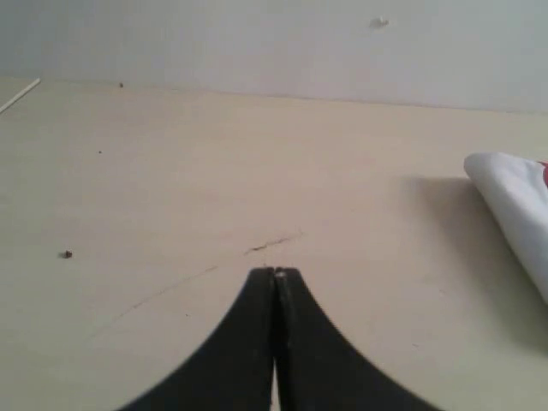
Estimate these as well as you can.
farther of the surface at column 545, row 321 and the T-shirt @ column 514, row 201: The T-shirt @ column 514, row 201.
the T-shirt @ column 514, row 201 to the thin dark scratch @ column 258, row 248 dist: 241 millimeters.
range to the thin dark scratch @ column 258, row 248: 378 millimeters.
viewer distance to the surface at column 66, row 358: 282 millimeters.
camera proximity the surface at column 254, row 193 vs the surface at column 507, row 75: The surface at column 254, row 193.
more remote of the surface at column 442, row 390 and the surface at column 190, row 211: The surface at column 190, row 211.
